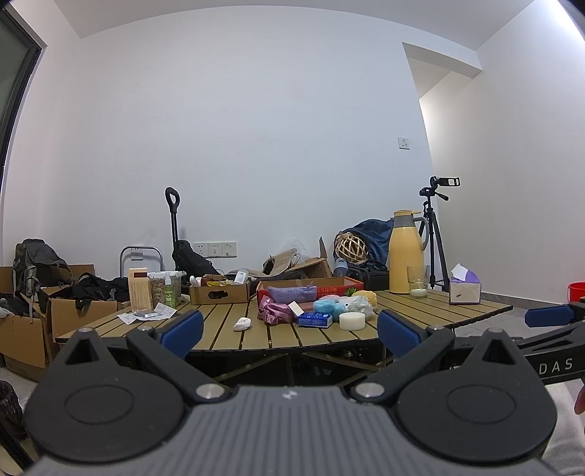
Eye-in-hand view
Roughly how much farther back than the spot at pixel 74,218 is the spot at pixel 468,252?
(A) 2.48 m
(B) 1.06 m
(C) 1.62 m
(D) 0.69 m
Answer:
B
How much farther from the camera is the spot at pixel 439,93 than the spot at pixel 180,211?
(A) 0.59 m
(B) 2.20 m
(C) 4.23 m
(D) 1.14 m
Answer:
D
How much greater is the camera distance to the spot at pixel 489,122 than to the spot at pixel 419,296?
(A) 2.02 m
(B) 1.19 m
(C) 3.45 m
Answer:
B
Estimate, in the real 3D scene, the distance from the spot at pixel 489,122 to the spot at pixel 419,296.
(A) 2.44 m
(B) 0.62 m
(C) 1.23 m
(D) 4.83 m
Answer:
A
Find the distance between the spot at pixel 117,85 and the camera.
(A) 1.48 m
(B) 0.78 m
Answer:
A
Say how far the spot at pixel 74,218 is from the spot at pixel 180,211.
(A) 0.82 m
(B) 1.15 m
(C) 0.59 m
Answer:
A
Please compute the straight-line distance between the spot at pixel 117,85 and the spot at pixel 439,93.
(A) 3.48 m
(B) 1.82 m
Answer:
A
